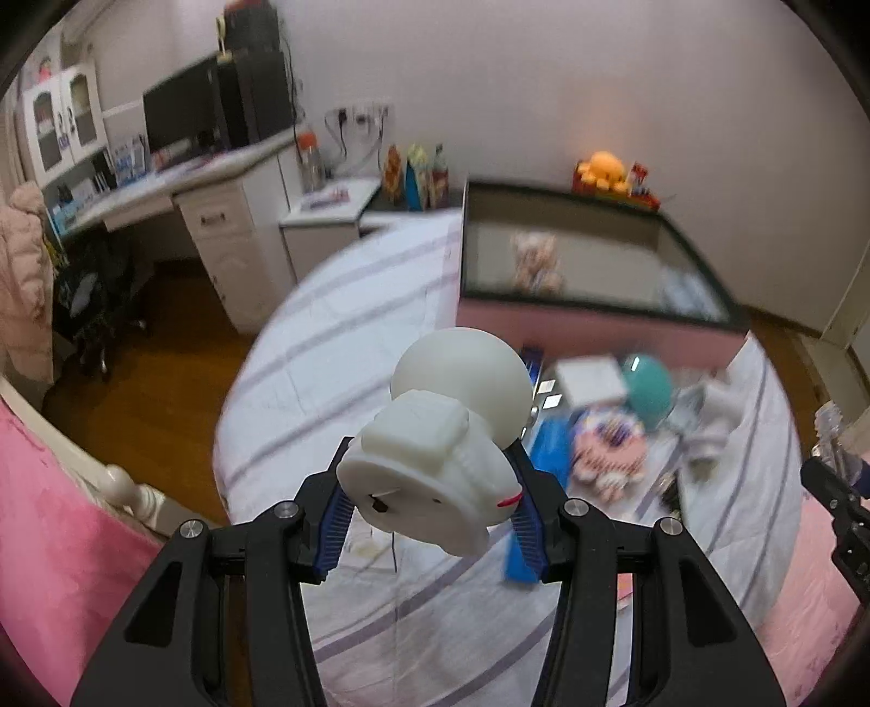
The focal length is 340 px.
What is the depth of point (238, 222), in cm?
89.3
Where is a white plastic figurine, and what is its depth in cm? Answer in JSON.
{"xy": [427, 472], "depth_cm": 7.0}
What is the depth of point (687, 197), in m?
1.062
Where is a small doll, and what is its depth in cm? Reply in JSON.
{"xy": [536, 261], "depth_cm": 27.9}
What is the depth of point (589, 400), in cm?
20.5
